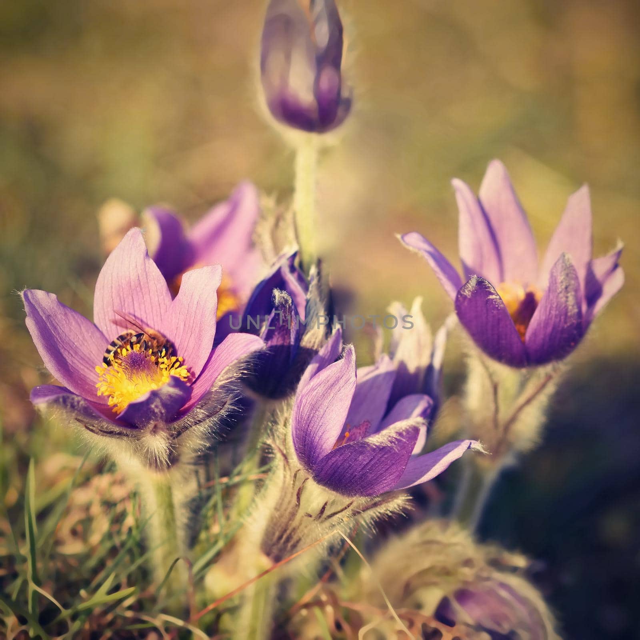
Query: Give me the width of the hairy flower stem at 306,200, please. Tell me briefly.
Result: 0.5 cm wide.
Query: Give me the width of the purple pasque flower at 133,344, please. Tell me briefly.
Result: 4.2 cm wide.
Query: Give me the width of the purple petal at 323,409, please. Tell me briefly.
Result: 1.0 cm wide.
